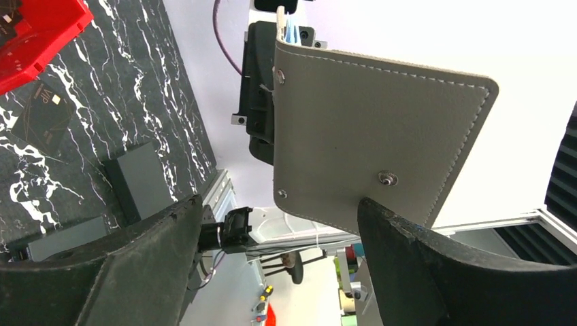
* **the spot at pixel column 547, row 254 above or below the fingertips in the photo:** below
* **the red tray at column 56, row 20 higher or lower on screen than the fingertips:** higher
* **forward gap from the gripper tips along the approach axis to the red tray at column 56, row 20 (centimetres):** 26.4
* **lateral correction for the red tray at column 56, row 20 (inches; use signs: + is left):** +10.3
